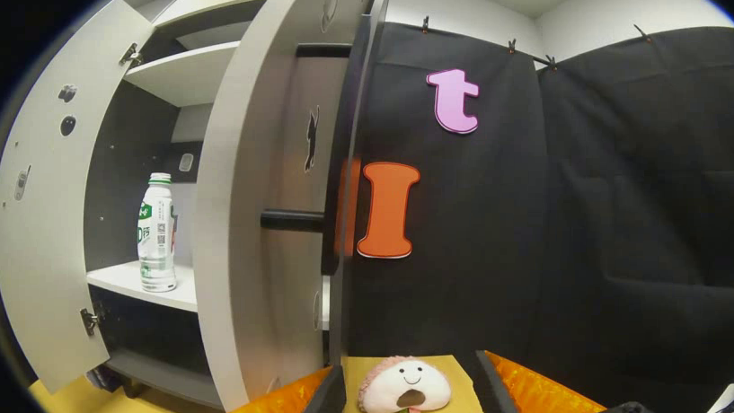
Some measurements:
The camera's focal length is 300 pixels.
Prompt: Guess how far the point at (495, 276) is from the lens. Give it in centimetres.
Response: Estimated at 90.2 cm.

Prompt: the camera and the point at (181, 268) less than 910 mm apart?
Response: yes

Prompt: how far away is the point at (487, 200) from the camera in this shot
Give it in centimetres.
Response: Looks like 93.2 cm.

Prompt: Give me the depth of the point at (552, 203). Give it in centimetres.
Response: About 91.6 cm from the camera.

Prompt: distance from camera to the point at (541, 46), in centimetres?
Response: Close to 128.9 cm.

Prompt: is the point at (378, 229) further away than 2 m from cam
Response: no

